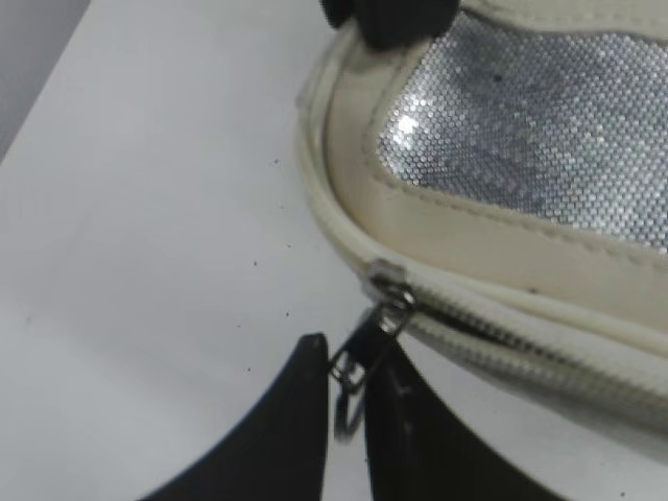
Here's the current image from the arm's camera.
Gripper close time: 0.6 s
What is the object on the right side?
A beige pouch

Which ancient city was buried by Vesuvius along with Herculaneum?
Pompeii

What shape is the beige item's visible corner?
The corner is rounded.

Looking at this photo, is the surface at <408, 19> or the zipper track at pixel <522, 338> farther from where the picture was taken?
surface at <408, 19>

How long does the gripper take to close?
The gripper takes 0.6 s to close.

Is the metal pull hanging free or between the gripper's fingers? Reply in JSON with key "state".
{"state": "between the gripper's fingers"}

